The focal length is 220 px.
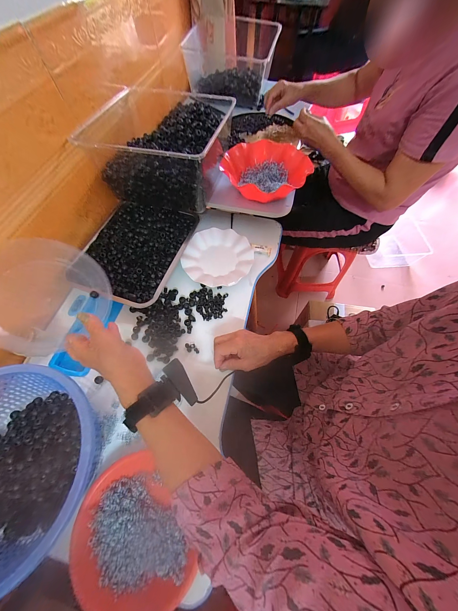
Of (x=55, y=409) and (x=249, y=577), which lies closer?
(x=249, y=577)

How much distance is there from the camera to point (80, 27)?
0.433 m

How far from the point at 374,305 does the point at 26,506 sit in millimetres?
1613

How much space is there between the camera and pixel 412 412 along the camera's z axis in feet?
0.727

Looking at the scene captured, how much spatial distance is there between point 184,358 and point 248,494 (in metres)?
0.266

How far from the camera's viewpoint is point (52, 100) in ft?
1.384

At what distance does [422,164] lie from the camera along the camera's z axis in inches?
20.28

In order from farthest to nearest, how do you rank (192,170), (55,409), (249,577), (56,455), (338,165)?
(338,165), (192,170), (55,409), (56,455), (249,577)

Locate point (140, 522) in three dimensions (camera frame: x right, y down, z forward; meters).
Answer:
(-0.134, 0.330, 0.323)

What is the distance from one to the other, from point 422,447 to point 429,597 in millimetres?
104

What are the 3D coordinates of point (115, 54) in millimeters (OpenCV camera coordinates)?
(-278, -615, 542)

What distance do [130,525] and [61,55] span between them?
0.822m

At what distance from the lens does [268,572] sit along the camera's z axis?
0.176 metres

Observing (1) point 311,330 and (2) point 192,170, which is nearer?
(1) point 311,330

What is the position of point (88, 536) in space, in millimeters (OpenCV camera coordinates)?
(-217, 357, 329)

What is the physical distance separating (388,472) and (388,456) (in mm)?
15

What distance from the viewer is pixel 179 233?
0.577 meters

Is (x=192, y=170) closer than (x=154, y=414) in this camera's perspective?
No

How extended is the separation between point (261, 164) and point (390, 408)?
2.125 ft

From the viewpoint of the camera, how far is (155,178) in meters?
0.492

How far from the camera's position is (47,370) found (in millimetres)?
358

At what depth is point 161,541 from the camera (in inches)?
12.52

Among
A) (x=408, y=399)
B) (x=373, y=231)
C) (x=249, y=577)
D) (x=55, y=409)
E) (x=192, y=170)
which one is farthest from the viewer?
(x=373, y=231)
